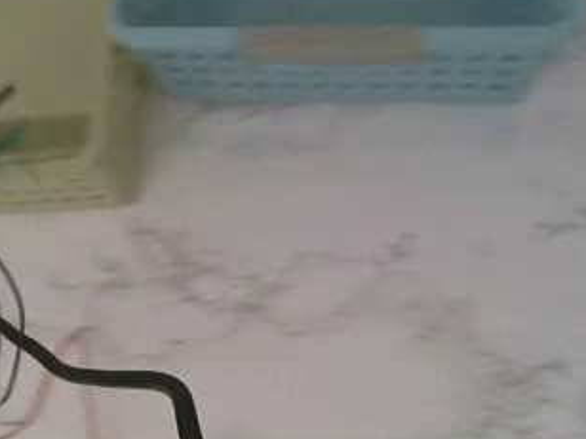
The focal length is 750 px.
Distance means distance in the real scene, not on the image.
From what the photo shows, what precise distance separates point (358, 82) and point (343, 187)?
5.4 centimetres

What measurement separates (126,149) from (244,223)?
73 mm

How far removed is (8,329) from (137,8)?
0.597 feet

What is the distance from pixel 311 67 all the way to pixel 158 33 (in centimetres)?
7.4

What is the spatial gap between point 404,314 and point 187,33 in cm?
17.0

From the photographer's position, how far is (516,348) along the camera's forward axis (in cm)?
36.6

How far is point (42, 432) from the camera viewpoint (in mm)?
374

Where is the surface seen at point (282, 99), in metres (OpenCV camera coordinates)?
(-0.007, -0.065, 0.412)

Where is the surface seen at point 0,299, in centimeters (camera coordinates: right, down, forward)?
(-16.2, 4.4, 39.9)

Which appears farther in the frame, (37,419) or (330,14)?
(330,14)

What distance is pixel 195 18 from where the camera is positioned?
17.20 inches

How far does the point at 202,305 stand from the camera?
1.271 ft

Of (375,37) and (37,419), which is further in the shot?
(37,419)

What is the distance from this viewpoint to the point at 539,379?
36.0 centimetres

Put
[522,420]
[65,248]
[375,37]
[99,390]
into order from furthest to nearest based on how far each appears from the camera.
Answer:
[65,248] → [99,390] → [522,420] → [375,37]

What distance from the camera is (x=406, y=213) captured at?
1.286ft

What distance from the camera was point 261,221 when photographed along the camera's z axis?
1.308ft

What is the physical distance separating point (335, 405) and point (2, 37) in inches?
11.68

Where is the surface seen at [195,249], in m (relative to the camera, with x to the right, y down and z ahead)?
(-0.053, 0.016, 0.397)

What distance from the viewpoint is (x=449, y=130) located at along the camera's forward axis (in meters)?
0.404

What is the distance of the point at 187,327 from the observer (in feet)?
1.260

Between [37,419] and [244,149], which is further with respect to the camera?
[244,149]

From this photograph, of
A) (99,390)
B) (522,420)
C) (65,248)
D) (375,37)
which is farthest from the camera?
(65,248)
